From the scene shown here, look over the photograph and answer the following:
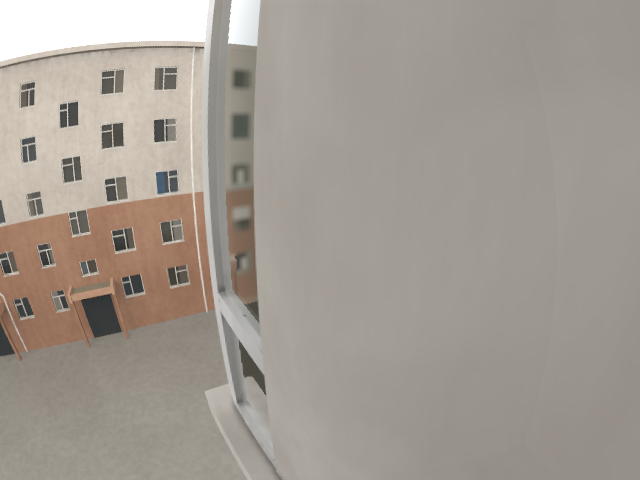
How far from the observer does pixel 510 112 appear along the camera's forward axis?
0.162 m

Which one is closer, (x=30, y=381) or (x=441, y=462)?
(x=441, y=462)

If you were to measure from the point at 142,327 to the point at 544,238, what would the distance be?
2056.1cm

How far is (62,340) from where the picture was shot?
13.179 m

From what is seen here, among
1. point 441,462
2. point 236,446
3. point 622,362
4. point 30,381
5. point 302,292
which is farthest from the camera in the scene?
point 30,381

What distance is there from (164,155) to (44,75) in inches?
335.17

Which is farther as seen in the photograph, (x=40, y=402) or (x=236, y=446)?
(x=40, y=402)

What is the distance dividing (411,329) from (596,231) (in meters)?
0.188

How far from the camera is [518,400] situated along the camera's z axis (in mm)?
181

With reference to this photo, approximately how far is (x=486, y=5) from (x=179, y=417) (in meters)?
14.734

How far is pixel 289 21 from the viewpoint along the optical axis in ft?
1.138

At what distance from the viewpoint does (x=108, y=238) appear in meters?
13.860

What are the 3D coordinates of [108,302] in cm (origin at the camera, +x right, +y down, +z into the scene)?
(-1257.5, 371.6, 1464.5)

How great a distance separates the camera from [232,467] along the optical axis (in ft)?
29.193

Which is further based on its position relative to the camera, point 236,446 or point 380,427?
point 236,446

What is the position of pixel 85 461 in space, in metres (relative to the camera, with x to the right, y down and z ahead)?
(-9.550, 9.020, 7.223)

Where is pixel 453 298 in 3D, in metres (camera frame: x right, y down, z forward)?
(0.110, 0.048, 0.229)

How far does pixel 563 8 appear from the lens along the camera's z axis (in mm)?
105

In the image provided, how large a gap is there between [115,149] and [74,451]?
1463.7 cm

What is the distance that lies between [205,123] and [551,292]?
2.780 feet

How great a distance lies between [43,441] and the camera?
7110mm

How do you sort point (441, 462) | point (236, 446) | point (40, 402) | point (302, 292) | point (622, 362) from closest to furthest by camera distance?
point (622, 362) < point (441, 462) < point (302, 292) < point (236, 446) < point (40, 402)

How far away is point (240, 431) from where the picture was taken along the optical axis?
1039mm
